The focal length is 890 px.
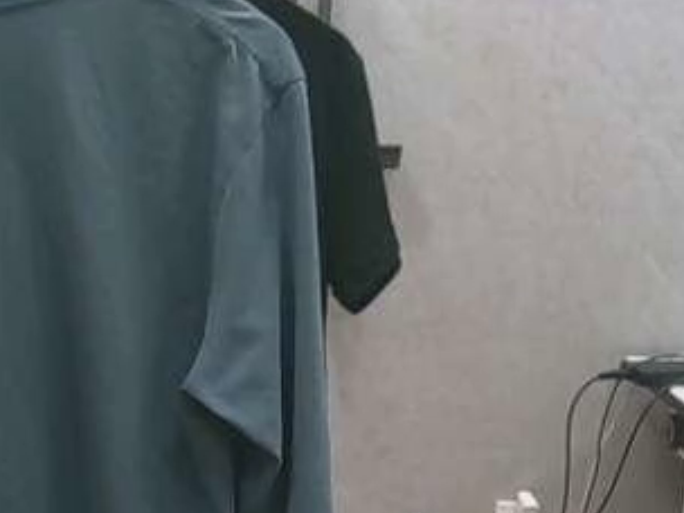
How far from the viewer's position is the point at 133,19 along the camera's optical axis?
0.563 meters

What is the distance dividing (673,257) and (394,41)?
0.664m

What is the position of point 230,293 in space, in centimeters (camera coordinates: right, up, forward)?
(-7.3, -2.4, 58.1)

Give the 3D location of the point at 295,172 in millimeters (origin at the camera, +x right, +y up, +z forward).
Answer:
(-31, 55, 591)

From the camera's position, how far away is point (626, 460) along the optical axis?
5.775ft

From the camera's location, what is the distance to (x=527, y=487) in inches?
70.14

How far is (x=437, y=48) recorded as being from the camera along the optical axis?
1696 millimetres

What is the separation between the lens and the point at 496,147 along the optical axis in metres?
1.713

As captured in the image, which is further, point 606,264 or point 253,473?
point 606,264

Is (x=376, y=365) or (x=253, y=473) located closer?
(x=253, y=473)

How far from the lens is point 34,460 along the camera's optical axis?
1.838 feet

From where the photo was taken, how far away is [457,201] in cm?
172.4

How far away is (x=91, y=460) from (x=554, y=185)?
1.309m

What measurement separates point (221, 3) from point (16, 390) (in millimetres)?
280

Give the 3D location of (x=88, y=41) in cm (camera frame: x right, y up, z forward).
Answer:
(-15.7, 13.3, 55.5)

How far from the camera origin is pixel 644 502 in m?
1.770

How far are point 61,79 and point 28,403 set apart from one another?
206mm

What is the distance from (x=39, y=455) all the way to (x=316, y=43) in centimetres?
41.1

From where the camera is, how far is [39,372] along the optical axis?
56.0 centimetres

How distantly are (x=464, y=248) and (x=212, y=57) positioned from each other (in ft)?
3.948
